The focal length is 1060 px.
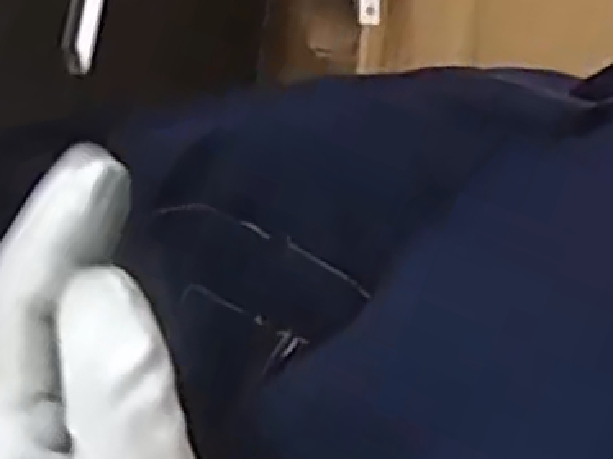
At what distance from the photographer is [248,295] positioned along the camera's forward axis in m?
0.391

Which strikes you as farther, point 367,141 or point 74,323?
point 367,141

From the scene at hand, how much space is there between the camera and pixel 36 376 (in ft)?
0.744

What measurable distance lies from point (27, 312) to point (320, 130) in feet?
0.643

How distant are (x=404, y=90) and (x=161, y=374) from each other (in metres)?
0.227

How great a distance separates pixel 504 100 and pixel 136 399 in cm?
23.2

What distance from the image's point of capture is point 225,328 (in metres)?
0.397

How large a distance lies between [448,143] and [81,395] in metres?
0.189

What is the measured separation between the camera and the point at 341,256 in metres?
0.365

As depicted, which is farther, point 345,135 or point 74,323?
point 345,135

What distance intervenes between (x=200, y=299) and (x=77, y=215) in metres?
0.177

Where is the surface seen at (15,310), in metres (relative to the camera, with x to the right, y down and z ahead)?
(-0.063, 0.018, 0.225)

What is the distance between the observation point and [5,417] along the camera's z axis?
0.222 metres

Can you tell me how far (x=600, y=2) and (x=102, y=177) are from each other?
0.419m

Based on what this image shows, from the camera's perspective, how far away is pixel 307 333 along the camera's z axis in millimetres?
361

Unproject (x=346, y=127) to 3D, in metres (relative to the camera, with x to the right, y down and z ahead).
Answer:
(0.015, -0.039, 0.401)

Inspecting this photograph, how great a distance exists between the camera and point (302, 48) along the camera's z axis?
0.786 meters

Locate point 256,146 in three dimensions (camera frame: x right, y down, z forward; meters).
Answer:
(-0.019, -0.031, 0.400)

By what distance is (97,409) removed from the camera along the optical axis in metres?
0.221

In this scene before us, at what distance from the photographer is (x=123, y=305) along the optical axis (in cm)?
22.4
